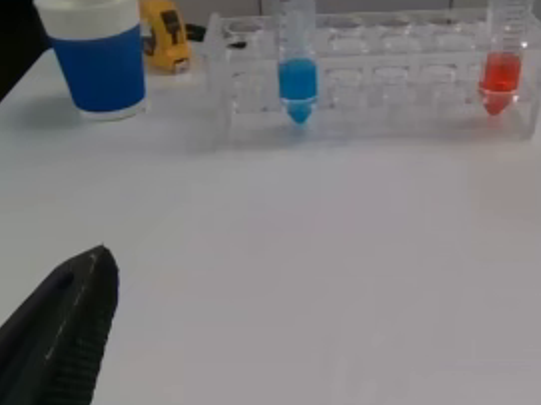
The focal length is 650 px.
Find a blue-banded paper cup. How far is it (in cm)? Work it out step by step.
Pixel: (86, 8)
Edge pixels: (57, 52), (141, 46)
Size in the image = sqrt((141 - 57)^2 + (52 - 46)^2) = 84 px
Real size ≈ 6.2 cm
Depth = focal length * real size / size in the image = 650 * 6.2 / 84 = 48.0 cm
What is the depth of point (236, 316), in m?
0.33
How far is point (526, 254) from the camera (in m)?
0.36
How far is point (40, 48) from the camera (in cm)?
277.0
